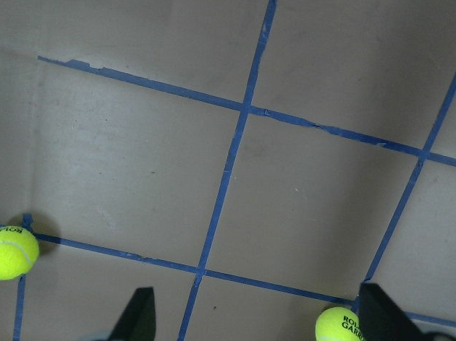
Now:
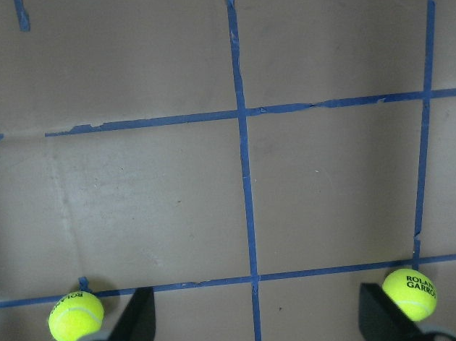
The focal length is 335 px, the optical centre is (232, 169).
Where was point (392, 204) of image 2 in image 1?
[354, 245]
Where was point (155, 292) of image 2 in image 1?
[98, 253]
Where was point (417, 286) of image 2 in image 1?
[350, 328]
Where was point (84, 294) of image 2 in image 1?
[24, 231]
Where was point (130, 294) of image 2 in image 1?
[72, 247]
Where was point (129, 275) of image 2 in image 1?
[76, 228]
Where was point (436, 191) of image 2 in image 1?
[398, 247]
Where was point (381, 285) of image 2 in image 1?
[318, 315]
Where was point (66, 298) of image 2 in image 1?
[3, 230]
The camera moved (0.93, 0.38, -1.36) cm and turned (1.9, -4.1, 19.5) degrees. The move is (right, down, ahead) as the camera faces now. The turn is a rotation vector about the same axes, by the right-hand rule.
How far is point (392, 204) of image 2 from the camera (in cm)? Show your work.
Match in image 1: (354, 245)
Lens distortion: small
Corrected for the turn = (354, 245) rotated by (-1.9, 4.1, -19.5) degrees = (404, 208)
Disparity in x = 404 - 392 = 12 px
Pixels from centre = 404 - 232 = 172 px
Depth = (focal length · move right - pixels from centre · move ahead) / disparity = (335 · 0.93 - 172 · (-1.36)) / 12 = (311.55 - (-233.92)) / 12 = 545.47 / 12 = 45.5 cm
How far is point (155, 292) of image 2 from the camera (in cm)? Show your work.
Match in image 1: (98, 253)
Lens distortion: small
Corrected for the turn = (98, 253) rotated by (-1.9, 4.1, -19.5) degrees = (160, 298)
Disparity in y = 298 - 292 = 6 px, too small to triangulate
Depth ≈ 48.5 cm
